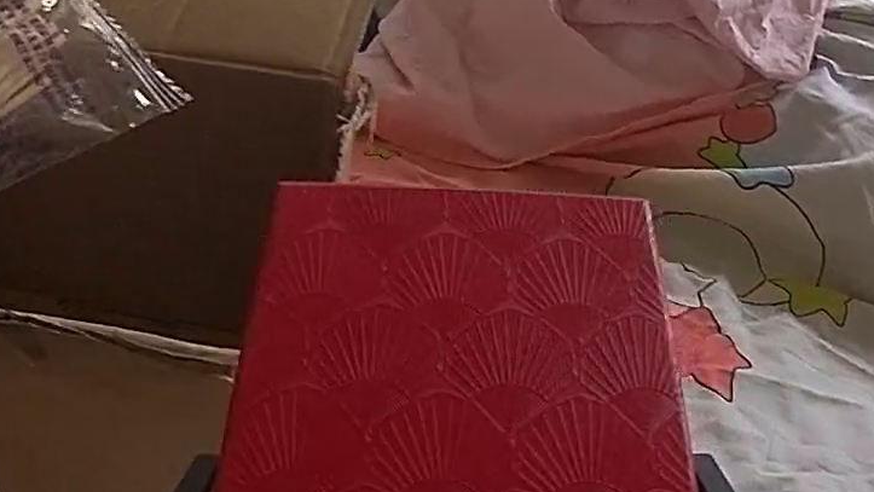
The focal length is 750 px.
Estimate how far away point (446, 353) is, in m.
0.107
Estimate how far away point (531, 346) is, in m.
0.109
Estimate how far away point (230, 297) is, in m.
0.366
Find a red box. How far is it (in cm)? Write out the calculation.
Position in the image: (453, 433)
Endpoints: (234, 395), (684, 415)
Apparent size = sqrt((684 - 234)^2 + (415 - 395)^2) = 450 px
Physical size ≈ 6.5 cm
Depth = focal length * physical size / apparent size = 750 * 6.5 / 450 = 10.8 cm
